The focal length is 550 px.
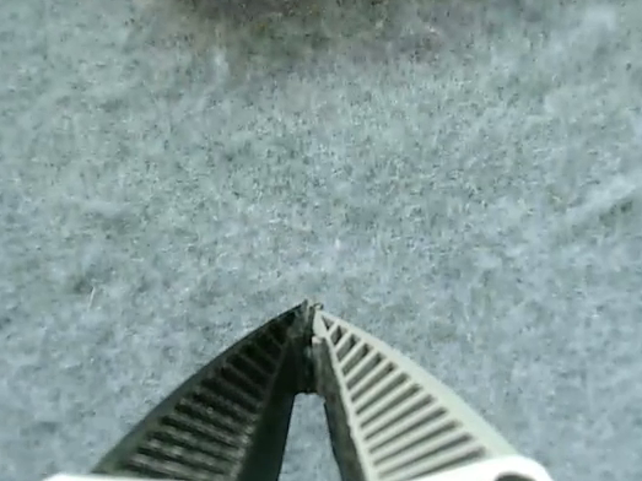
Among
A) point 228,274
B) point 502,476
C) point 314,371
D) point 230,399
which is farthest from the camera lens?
point 228,274

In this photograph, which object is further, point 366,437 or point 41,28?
point 41,28

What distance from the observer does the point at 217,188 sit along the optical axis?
14.5 cm

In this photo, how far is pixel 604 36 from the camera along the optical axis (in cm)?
13.7

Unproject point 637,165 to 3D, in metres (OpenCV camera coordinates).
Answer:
(0.077, -0.018, 0.133)

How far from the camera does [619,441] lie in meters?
0.128

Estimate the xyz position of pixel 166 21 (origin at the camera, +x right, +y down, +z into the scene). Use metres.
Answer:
(-0.041, -0.059, 0.150)

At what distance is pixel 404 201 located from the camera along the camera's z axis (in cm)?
13.9

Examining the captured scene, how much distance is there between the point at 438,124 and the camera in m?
0.139

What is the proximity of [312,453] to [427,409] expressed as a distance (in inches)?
2.08

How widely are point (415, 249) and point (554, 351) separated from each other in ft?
0.134

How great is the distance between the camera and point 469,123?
0.454 feet

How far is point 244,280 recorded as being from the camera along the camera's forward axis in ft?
0.464

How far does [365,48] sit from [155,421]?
0.102 meters

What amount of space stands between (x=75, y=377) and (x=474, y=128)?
0.119m

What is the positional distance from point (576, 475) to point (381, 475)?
0.238 feet

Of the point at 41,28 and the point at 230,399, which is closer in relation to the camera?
the point at 230,399

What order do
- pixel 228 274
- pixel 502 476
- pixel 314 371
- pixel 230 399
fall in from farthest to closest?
pixel 228 274
pixel 314 371
pixel 230 399
pixel 502 476

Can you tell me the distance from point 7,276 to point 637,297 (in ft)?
0.521

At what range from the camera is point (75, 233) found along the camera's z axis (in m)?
0.148

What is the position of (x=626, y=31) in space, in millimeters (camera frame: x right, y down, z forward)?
(76, -52, 136)

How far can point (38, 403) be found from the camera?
14.5 cm

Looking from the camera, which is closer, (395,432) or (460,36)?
(395,432)
